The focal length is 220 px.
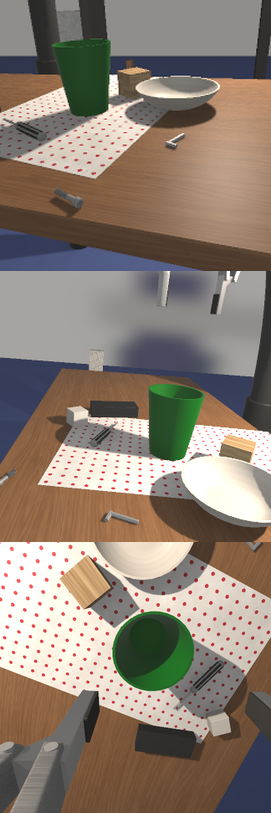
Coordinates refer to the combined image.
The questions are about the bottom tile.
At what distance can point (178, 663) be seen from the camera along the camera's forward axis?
0.273 m

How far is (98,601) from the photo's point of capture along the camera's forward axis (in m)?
0.325

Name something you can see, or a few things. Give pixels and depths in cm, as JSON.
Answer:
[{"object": "cup", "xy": [153, 651], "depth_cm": 34.9}, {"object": "block", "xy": [86, 582], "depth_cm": 27.6}, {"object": "screwdriver", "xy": [204, 679], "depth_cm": 35.7}]

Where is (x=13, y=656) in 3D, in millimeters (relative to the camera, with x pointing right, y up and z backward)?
(-195, 33, -355)

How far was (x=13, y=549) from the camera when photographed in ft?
0.993

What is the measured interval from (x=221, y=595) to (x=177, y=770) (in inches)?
13.12

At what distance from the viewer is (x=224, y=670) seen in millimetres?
365

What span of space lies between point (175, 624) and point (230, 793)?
1505 millimetres

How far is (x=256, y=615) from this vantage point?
334 millimetres

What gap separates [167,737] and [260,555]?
0.314 meters

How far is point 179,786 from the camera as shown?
45.6 centimetres

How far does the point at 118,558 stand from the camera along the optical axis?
0.963 feet

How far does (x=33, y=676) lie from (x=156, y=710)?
21.7cm

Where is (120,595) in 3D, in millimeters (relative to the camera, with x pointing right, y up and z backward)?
(-23, 121, -323)

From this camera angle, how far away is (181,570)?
12.28 inches
